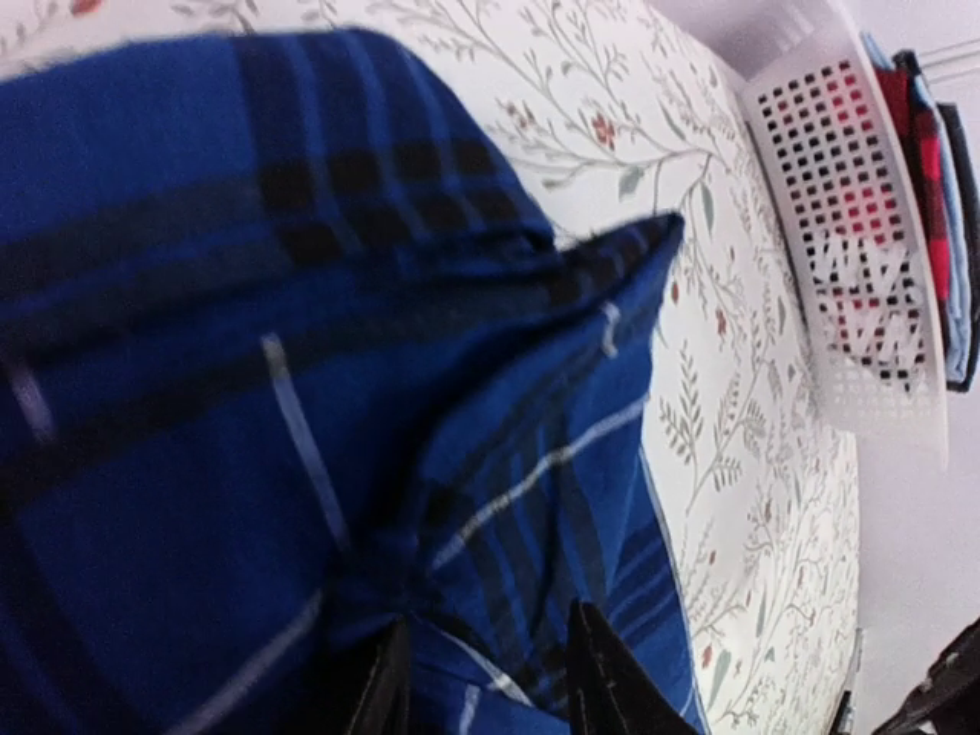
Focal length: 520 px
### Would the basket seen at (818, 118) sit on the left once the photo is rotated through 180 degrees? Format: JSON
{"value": "yes"}

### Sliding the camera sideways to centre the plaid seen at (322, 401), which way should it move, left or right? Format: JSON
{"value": "left"}

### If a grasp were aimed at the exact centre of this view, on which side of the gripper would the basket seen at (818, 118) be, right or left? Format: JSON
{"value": "right"}

